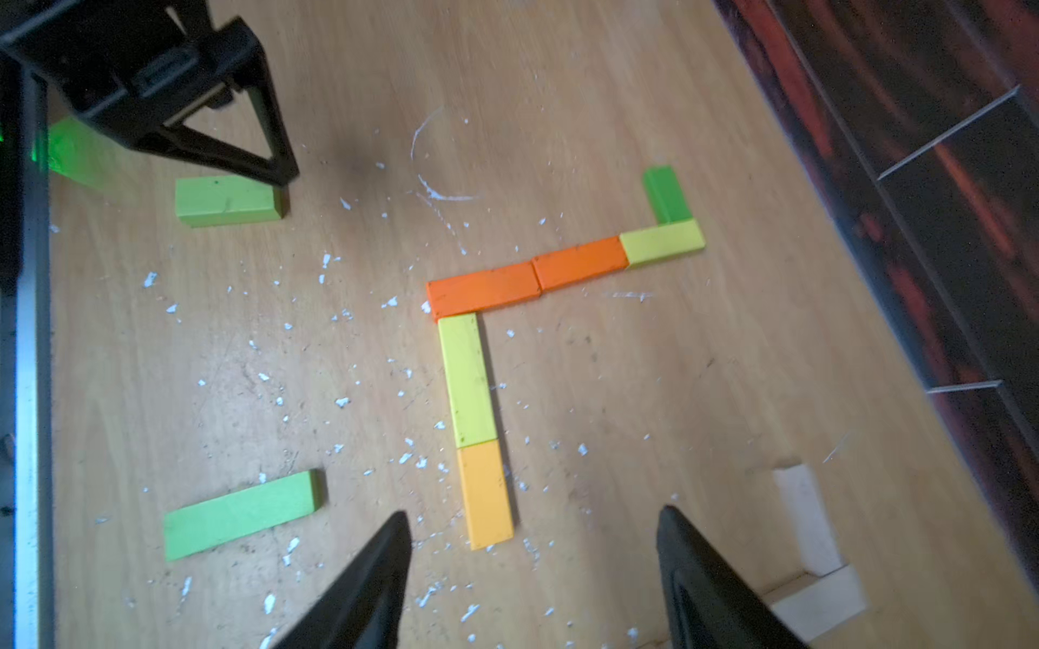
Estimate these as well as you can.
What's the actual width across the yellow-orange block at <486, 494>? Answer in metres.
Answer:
Roughly 0.030 m
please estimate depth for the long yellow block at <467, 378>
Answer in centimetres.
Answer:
Roughly 26.8 cm
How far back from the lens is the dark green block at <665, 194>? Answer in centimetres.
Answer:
Roughly 36.8 cm
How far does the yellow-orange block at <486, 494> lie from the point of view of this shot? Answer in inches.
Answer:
Roughly 9.7 in
